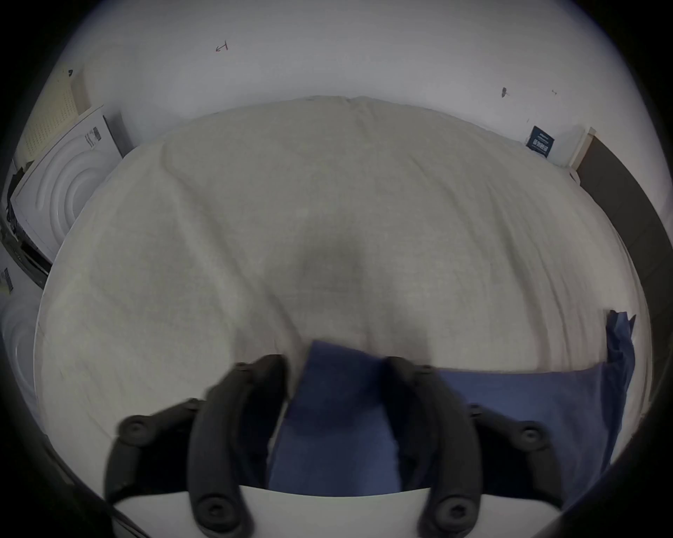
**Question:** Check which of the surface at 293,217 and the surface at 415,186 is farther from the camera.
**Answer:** surface at 415,186

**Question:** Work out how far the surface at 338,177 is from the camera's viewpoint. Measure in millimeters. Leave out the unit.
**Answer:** 191

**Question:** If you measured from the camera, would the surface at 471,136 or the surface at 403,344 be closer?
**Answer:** surface at 403,344

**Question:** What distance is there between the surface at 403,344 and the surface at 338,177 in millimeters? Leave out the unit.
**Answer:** 166

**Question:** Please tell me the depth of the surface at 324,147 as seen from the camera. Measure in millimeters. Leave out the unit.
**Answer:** 229

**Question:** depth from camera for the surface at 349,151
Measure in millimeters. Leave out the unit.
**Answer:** 224

